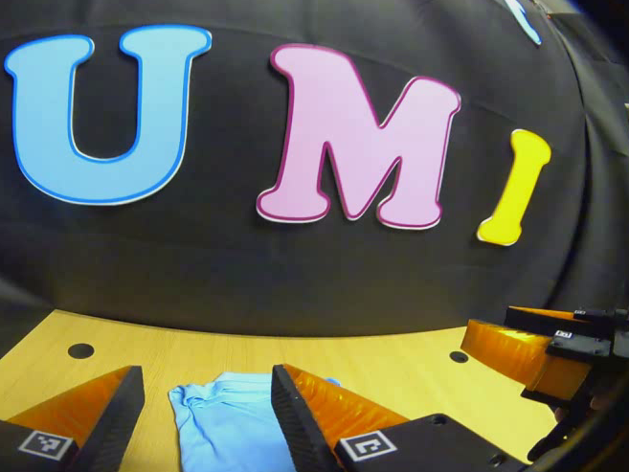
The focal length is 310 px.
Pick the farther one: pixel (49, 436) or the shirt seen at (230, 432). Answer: the shirt seen at (230, 432)
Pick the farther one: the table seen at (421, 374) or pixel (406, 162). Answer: the table seen at (421, 374)
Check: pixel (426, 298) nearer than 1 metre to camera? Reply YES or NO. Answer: YES
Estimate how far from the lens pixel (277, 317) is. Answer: approx. 58.2 centimetres
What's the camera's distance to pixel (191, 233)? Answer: approx. 44.2 centimetres
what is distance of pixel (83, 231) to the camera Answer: approx. 38.9 centimetres
